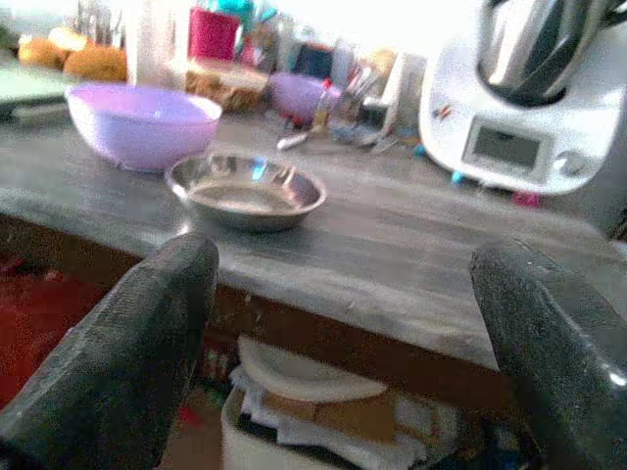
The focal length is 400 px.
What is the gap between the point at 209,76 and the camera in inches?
25.03

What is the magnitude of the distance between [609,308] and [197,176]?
1.116 ft

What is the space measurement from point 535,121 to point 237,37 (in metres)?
0.58

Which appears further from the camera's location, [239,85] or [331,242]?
[239,85]

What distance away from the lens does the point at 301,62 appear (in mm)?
836

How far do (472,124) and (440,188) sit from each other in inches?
5.12

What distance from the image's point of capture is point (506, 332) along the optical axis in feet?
0.27

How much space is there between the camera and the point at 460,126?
61.4 cm

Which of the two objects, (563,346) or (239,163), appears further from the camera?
(239,163)

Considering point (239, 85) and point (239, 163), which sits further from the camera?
point (239, 85)

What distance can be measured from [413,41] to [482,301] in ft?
2.78

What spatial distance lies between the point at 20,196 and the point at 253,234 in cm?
18.1

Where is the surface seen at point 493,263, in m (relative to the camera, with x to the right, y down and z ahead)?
(0.041, 0.008, 0.089)

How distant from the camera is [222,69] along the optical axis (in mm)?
679

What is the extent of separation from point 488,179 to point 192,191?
439 mm

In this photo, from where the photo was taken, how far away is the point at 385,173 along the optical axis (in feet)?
1.89

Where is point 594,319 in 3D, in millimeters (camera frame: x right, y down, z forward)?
(45, 15, 63)

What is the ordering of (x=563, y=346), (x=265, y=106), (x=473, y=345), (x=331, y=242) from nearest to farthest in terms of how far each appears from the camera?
1. (x=563, y=346)
2. (x=473, y=345)
3. (x=331, y=242)
4. (x=265, y=106)

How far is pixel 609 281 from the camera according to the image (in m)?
0.39

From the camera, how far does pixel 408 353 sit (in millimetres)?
277

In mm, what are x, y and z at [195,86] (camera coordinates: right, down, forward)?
(-194, -233, 655)

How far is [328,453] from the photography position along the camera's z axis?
0.69m

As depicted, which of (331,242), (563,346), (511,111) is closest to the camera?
(563,346)
